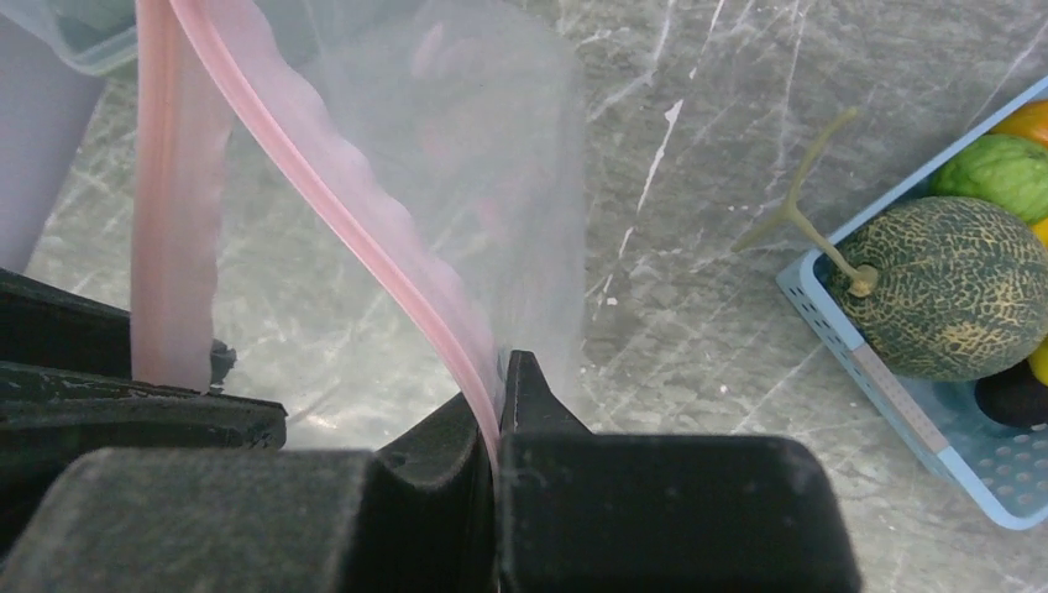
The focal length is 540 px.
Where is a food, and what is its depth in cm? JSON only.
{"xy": [941, 295], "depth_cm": 30.3}
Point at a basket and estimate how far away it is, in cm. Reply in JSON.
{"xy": [988, 456], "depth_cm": 38.5}
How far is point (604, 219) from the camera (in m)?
0.443
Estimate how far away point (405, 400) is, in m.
0.451
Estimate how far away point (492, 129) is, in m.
0.432
